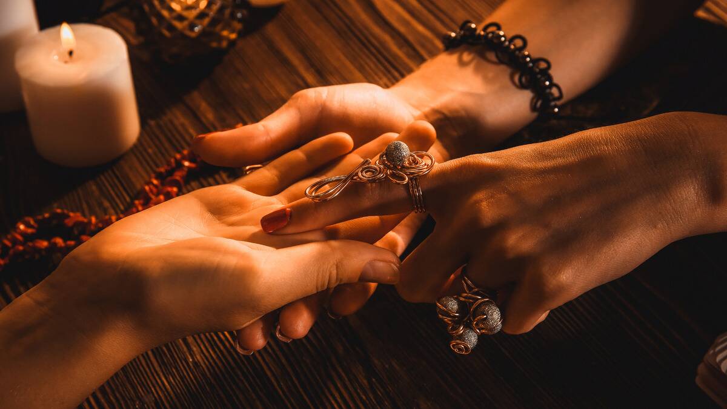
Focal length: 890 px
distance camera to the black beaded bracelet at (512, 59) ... 0.502 meters
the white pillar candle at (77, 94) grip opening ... 0.072 meters
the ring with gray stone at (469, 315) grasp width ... 0.028 meters
